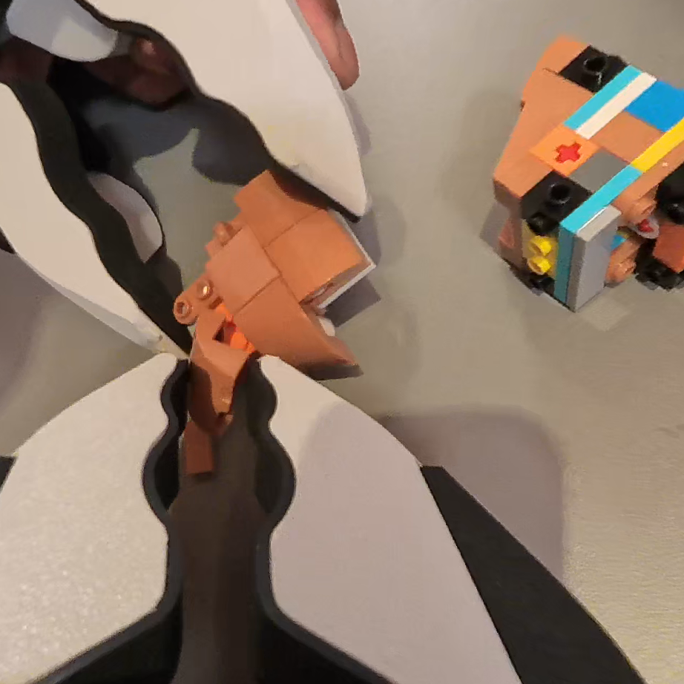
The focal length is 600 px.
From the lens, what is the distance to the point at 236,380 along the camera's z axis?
0.443ft

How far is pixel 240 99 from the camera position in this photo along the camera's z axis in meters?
0.13

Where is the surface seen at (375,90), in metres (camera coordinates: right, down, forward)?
(0.006, -0.076, 0.198)

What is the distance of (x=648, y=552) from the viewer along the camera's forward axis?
0.13m

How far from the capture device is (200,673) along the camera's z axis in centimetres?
14.2

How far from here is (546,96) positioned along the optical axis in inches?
5.56

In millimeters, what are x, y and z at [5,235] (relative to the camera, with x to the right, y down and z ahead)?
(-90, -28, 146)

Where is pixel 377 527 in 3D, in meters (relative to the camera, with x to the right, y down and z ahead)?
(0.004, 0.026, 0.084)

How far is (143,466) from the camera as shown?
0.286ft

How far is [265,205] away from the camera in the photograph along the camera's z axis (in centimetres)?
14.2

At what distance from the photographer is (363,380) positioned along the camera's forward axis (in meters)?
0.16

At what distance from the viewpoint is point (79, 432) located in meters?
0.09
